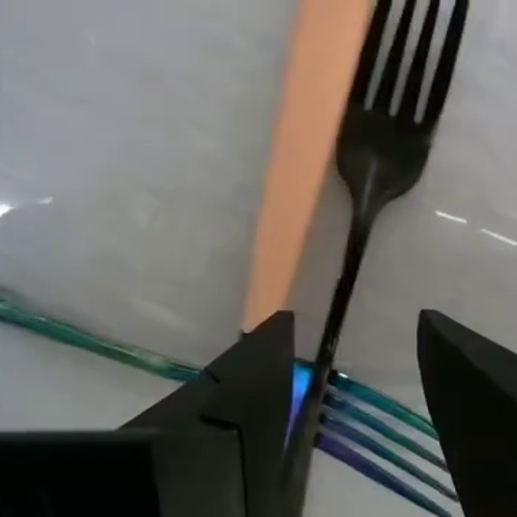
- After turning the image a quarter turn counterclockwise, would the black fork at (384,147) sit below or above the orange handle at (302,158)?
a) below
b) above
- b) above
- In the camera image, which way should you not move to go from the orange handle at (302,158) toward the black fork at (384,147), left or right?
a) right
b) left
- b) left
